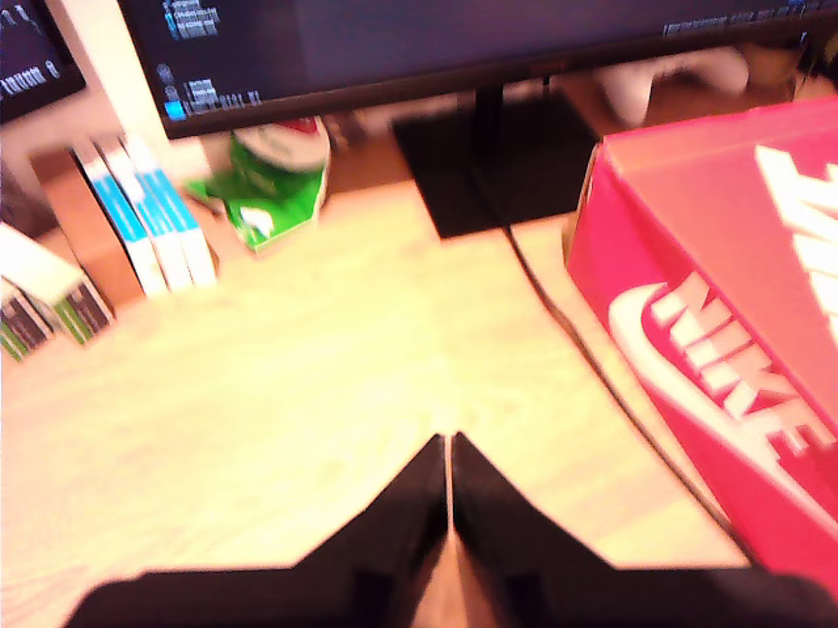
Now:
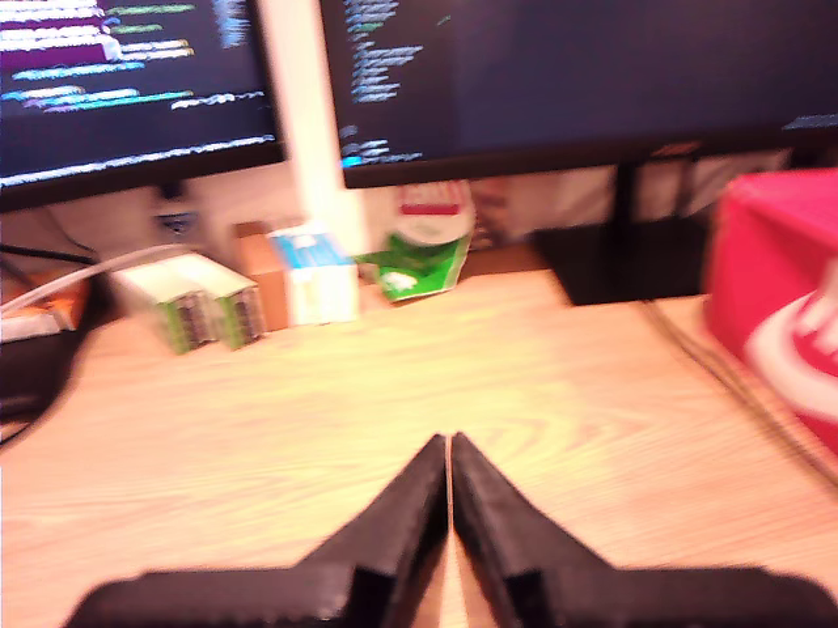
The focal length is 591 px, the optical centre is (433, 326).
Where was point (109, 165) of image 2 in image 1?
out of view
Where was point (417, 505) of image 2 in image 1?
on the gripper
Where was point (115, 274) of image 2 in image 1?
out of view
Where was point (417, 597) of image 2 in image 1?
on the gripper
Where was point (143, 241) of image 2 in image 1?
out of view
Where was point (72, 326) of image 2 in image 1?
out of view
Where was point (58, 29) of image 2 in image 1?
out of view
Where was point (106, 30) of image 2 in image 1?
out of view
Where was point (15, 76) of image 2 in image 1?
out of view
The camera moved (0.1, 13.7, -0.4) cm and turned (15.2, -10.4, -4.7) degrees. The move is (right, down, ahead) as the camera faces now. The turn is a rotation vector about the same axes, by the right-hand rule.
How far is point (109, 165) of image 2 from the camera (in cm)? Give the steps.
In image 1: out of view, so can't triangulate
Estimated depth: about 44.4 cm
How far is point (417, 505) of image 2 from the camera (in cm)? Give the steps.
In image 1: it moves with the camera, so can't triangulate
Estimated depth: about 9.7 cm
